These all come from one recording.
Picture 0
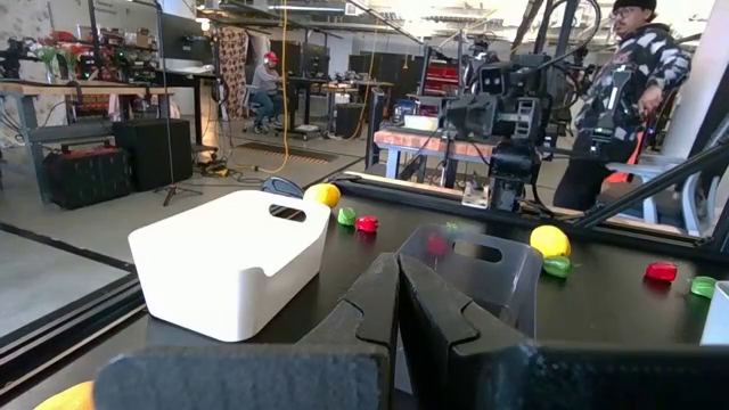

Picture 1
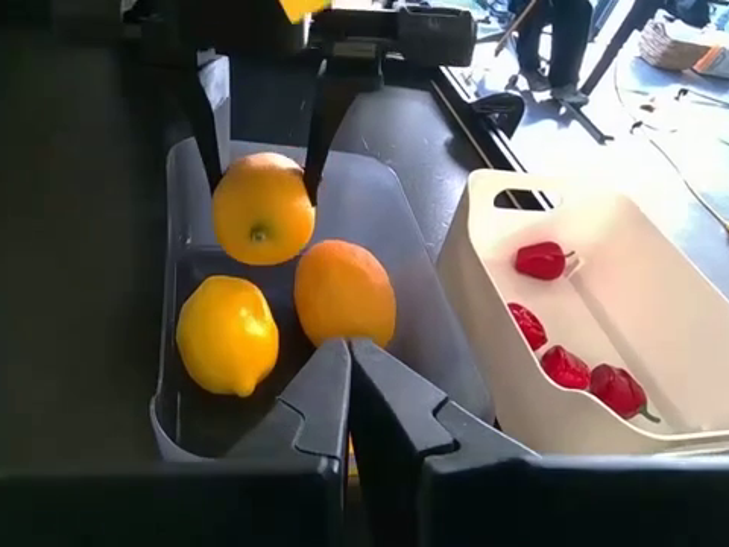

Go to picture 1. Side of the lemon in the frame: left.
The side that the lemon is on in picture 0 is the right.
